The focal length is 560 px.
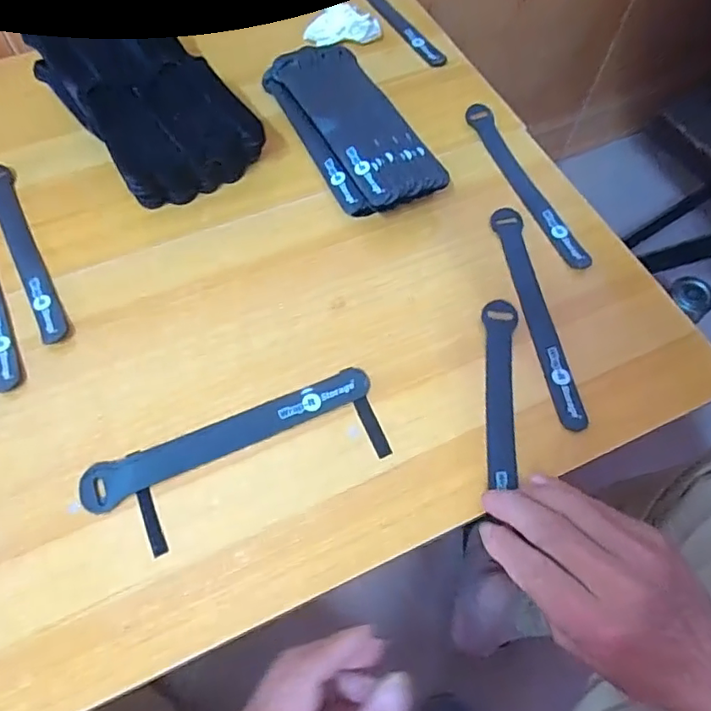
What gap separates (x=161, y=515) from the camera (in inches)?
14.06

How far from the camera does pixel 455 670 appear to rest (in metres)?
0.720

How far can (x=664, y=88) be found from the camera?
121.6 centimetres

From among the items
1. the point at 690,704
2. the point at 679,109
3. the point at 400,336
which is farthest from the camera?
the point at 679,109

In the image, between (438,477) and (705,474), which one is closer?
(438,477)

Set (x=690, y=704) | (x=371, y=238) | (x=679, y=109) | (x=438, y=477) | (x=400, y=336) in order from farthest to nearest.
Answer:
(x=679, y=109)
(x=371, y=238)
(x=400, y=336)
(x=438, y=477)
(x=690, y=704)

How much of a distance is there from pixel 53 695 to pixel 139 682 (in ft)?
0.153

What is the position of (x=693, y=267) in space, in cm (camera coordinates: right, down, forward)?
(66.3, -17.2, 109.8)

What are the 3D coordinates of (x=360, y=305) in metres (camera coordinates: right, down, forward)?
(0.004, -0.038, 0.432)

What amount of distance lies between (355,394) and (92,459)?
181 mm

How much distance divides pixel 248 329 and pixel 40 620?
22.3cm

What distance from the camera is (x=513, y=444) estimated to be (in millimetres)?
384

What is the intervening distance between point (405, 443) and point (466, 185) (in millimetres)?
246

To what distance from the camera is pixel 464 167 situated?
20.01 inches

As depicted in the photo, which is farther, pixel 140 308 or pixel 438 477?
pixel 140 308

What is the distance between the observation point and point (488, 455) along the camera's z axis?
379 millimetres

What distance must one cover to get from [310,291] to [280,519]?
6.90 inches

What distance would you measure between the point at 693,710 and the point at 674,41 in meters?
1.303

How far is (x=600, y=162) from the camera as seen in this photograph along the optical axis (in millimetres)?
1222

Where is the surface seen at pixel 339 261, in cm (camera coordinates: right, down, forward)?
(-1.3, -7.7, 45.6)

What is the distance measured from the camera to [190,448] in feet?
1.243

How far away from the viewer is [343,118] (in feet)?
1.614

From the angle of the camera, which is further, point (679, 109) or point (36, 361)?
point (679, 109)
